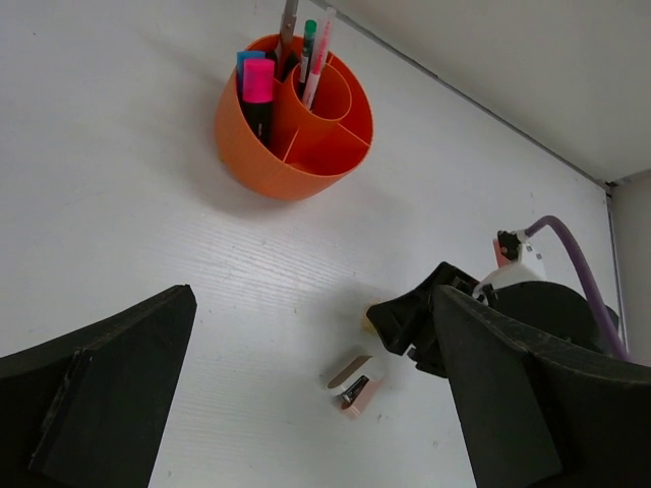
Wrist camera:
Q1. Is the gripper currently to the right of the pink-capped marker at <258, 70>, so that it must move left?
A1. Yep.

